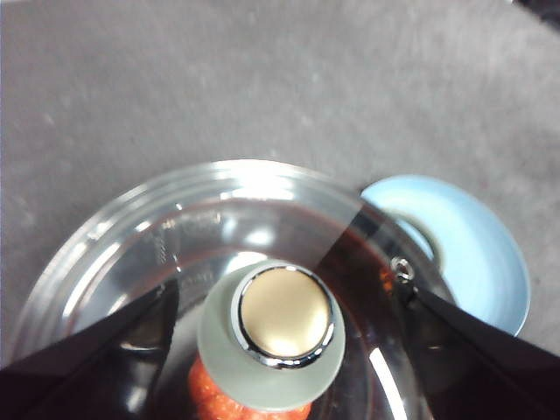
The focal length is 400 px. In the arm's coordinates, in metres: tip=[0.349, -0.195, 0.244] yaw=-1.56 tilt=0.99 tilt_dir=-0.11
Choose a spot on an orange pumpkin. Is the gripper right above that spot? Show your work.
Orange pumpkin: pixel (214, 406)
Where the gripper would land: (269, 329)
Gap right in the picture ~ -0.017 m
Gap up in the picture ~ -0.013 m
Picture right, in the arm's axes = (cos(yaw), sin(yaw)) = (cos(-1.56), sin(-1.56)) = (0.011, -1.000)
Picture up, in the arm's axes = (-sin(yaw), cos(yaw)) = (1.000, 0.011)
Move = gap right * picture right + gap up * picture up = -0.017 * (0.011, -1.000) + (-0.013) * (1.000, 0.011) = (-0.013, 0.017) m
Target = tip + move = (0.349, -0.195) + (-0.013, 0.017) = (0.336, -0.178) m
Length of the move = sqrt((-0.013)**2 + 0.017**2) = 0.021 m
Lined up (within 0.02 m)? 0.021 >= 0.02, so no
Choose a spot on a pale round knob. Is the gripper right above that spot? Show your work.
Pale round knob: pixel (284, 305)
Where the gripper would land: (269, 329)
Gap right in the picture ~ 0.006 m
Gap up in the picture ~ 0.010 m
Picture right, in the arm's axes = (cos(yaw), sin(yaw)) = (cos(-1.56), sin(-1.56)) = (0.011, -1.000)
Picture up, in the arm's axes = (-sin(yaw), cos(yaw)) = (1.000, 0.011)
Move = gap right * picture right + gap up * picture up = 0.006 * (0.011, -1.000) + 0.010 * (1.000, 0.011) = (0.010, -0.006) m
Target = tip + move = (0.349, -0.195) + (0.010, -0.006) = (0.359, -0.201) m
Length of the move = sqrt(0.010**2 + (-0.006)**2) = 0.012 m
Lined up (within 0.02 m)? 0.012 < 0.02, so yes
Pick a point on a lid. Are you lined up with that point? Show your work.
Lid: pixel (224, 227)
Where the gripper would land: (269, 329)
Gap right in the picture ~ -0.023 m
Gap up in the picture ~ 0.100 m
Picture right, in the arm's axes = (cos(yaw), sin(yaw)) = (cos(-1.56), sin(-1.56)) = (0.011, -1.000)
Picture up, in the arm's axes = (-sin(yaw), cos(yaw)) = (1.000, 0.011)
Move = gap right * picture right + gap up * picture up = -0.023 * (0.011, -1.000) + 0.100 * (1.000, 0.011) = (0.100, 0.024) m
Target = tip + move = (0.349, -0.195) + (0.100, 0.024) = (0.449, -0.171) m
Length of the move = sqrt(0.100**2 + 0.024**2) = 0.103 m
Lined up (within 0.02 m)? 0.103 >= 0.02, so no
